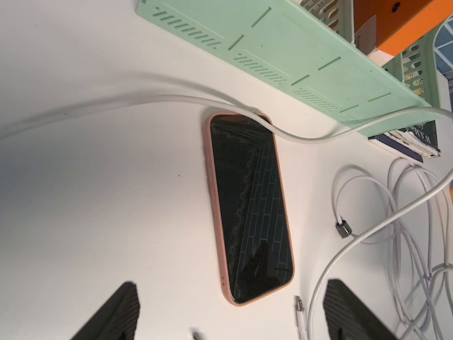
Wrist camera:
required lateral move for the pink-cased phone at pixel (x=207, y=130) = left
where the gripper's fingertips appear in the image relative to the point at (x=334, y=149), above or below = below
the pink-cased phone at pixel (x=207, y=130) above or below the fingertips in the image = above
